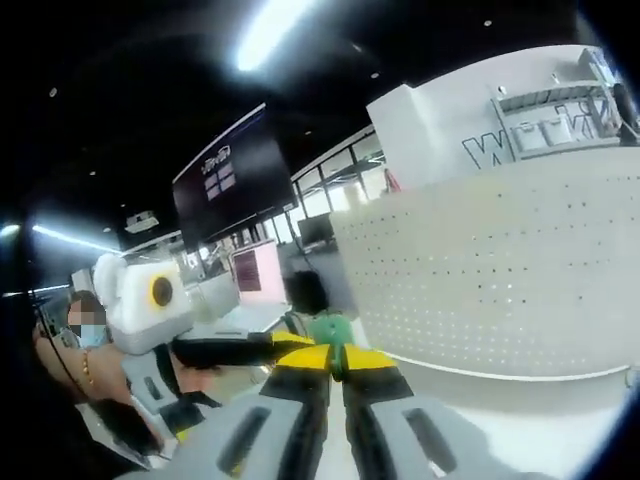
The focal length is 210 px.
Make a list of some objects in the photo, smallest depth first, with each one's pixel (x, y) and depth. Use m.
large black screen: [241, 179]; 0.594 m
black computer monitor: [319, 228]; 3.014 m

